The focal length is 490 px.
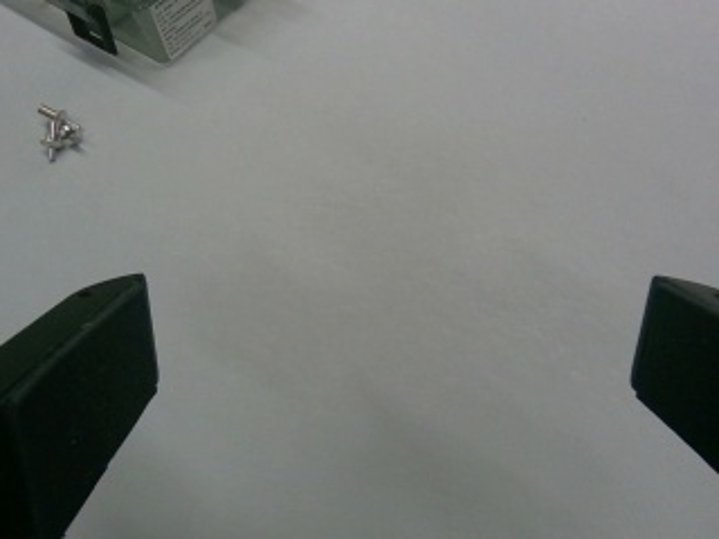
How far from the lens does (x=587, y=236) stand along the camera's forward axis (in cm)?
19.5

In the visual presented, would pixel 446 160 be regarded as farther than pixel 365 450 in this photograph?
Yes

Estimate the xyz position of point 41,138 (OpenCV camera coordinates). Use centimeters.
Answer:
(-14.7, -6.1, 21.9)

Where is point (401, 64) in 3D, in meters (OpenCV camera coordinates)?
(0.020, -0.101, 0.239)

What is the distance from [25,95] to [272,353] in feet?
0.608

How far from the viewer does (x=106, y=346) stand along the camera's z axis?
0.074 m

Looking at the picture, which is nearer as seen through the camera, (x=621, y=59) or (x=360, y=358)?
(x=360, y=358)

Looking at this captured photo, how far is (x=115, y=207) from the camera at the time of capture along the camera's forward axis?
202 mm

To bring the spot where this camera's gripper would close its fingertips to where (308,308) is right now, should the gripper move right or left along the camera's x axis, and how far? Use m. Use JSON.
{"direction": "left", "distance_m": 0.024}

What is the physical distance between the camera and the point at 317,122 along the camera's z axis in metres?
0.222

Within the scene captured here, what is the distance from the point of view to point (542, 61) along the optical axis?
0.240 meters

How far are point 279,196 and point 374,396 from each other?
0.091m

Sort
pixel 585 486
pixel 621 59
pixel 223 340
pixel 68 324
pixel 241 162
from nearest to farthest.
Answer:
pixel 68 324, pixel 585 486, pixel 223 340, pixel 241 162, pixel 621 59

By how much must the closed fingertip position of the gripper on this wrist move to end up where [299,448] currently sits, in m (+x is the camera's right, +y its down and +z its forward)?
(-0.025, 0.050, 0.047)

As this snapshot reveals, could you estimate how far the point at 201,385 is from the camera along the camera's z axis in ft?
0.554

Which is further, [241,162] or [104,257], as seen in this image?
[241,162]

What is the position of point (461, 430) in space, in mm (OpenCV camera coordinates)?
(34, 53, 162)

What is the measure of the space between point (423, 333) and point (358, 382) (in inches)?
1.17

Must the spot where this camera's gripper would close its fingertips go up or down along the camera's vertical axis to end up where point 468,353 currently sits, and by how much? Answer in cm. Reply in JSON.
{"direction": "down", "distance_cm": 2.1}

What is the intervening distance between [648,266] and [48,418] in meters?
0.199

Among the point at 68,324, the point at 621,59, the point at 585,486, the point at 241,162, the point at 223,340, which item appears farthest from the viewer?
the point at 621,59

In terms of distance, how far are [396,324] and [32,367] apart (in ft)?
0.430

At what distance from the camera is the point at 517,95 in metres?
0.229

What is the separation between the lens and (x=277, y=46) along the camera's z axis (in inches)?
9.66

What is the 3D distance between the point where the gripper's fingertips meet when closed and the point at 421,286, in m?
0.075

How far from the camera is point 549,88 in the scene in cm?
23.1

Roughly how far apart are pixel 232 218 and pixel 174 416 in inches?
3.15
